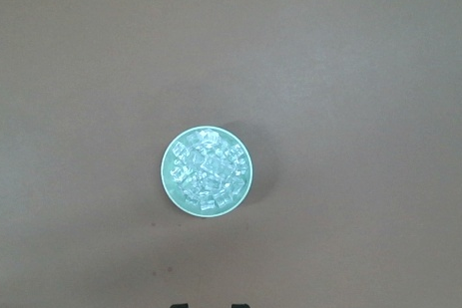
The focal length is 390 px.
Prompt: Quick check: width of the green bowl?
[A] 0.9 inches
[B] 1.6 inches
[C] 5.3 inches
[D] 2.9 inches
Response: [C]

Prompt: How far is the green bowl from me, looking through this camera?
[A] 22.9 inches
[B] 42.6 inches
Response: [A]

